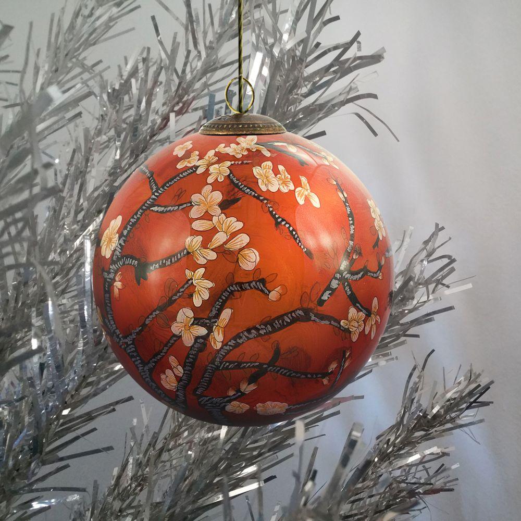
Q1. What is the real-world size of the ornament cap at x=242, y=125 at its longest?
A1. around 0.9 inches

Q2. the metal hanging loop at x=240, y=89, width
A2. around 0.3 inches

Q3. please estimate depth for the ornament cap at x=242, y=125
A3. around 9.4 inches

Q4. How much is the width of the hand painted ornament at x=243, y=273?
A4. around 3.0 inches

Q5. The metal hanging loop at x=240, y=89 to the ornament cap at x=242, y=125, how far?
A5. around 0.4 inches

